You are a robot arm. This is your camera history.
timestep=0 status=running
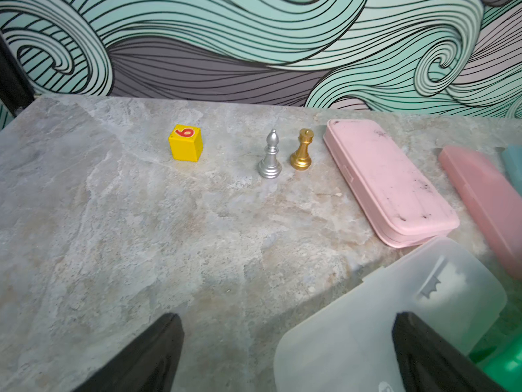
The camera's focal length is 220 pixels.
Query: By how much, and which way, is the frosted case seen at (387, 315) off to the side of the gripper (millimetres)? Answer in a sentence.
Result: For the fingers to line up with the frosted case seen at (387, 315), the hand should shift 80 mm to the right.
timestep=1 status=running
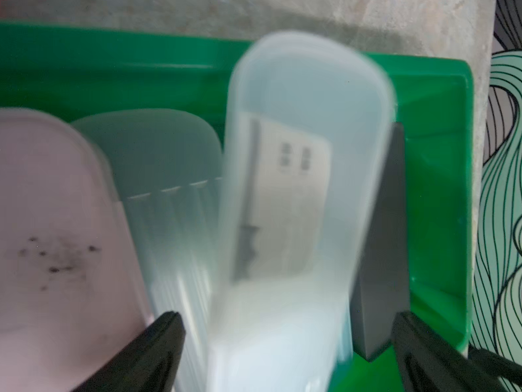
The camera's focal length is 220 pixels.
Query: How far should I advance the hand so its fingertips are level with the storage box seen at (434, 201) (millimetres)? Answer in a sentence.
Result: The approach depth from the fingertips to the storage box seen at (434, 201) is about 146 mm.
